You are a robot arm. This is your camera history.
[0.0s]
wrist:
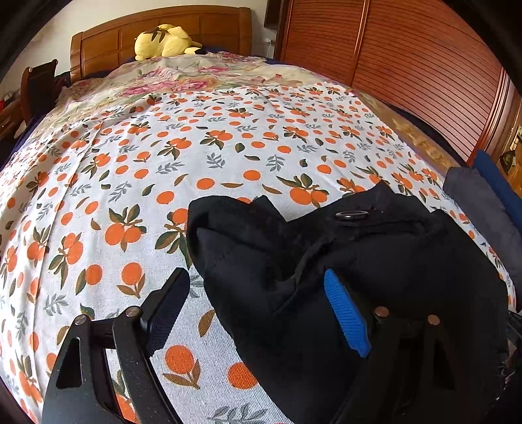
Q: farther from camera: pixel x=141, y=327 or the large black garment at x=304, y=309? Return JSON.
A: {"estimate": "large black garment at x=304, y=309"}
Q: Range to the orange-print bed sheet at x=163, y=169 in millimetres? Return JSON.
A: {"estimate_mm": 220}
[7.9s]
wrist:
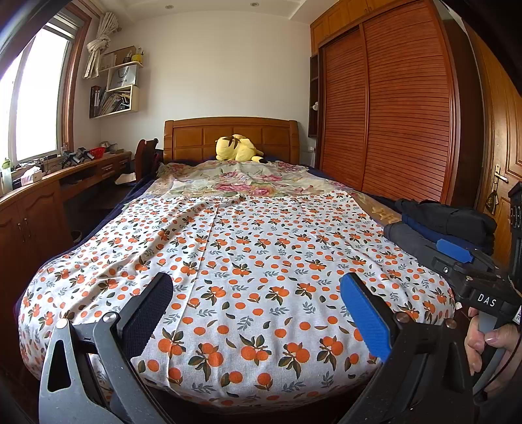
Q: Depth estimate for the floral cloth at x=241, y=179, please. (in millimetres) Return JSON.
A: {"estimate_mm": 1359}
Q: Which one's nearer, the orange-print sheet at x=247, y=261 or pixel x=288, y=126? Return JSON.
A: {"estimate": "orange-print sheet at x=247, y=261"}
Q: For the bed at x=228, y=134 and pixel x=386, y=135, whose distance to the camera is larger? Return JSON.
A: {"estimate": "bed at x=228, y=134"}
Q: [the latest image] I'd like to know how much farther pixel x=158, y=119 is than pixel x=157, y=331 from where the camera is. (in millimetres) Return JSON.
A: {"estimate_mm": 1322}
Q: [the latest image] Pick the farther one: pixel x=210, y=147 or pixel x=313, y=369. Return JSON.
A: {"estimate": "pixel x=210, y=147"}
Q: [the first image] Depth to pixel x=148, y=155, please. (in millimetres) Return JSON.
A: {"estimate_mm": 238}
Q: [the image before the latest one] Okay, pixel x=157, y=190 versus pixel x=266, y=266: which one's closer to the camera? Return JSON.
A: {"estimate": "pixel x=266, y=266"}
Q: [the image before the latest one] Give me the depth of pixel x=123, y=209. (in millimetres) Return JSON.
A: {"estimate_mm": 176}
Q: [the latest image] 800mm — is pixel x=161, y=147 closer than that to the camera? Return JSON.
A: {"estimate": false}
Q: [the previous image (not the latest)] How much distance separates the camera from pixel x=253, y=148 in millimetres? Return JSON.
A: {"estimate_mm": 264}
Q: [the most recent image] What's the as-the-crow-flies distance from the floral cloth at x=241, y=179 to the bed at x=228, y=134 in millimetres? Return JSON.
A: {"estimate_mm": 717}
